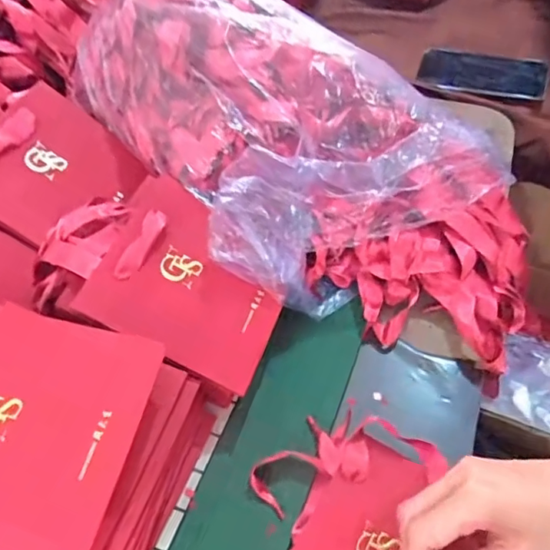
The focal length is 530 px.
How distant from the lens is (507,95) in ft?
2.066

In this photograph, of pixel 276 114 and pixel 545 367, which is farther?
pixel 545 367

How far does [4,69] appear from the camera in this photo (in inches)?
24.01

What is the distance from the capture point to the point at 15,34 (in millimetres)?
635

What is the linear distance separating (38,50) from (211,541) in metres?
0.569

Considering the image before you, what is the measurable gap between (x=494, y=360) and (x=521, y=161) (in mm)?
323

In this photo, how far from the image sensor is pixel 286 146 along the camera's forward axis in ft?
1.505

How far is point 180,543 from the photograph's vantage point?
1.265 feet

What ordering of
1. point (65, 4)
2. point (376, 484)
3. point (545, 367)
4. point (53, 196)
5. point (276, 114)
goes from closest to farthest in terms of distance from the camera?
point (376, 484)
point (276, 114)
point (53, 196)
point (545, 367)
point (65, 4)

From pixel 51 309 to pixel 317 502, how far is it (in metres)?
0.238

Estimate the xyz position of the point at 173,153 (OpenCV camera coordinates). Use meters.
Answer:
(-0.087, -0.105, 0.473)

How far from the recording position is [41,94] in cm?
52.0

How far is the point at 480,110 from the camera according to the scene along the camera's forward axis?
622 mm

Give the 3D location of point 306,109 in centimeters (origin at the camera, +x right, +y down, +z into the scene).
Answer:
(2.9, -14.2, 46.1)

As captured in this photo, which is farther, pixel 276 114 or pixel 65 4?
pixel 65 4

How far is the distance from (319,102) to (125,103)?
0.180 metres

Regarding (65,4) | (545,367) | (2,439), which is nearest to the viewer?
(2,439)

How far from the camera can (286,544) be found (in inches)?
14.58

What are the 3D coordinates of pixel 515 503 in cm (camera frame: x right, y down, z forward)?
(13.8, 13.1, 28.5)

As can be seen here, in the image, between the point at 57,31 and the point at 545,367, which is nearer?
the point at 545,367

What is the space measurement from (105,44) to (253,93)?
0.565ft

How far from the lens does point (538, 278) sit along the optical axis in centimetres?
81.3

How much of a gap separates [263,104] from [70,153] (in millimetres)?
195
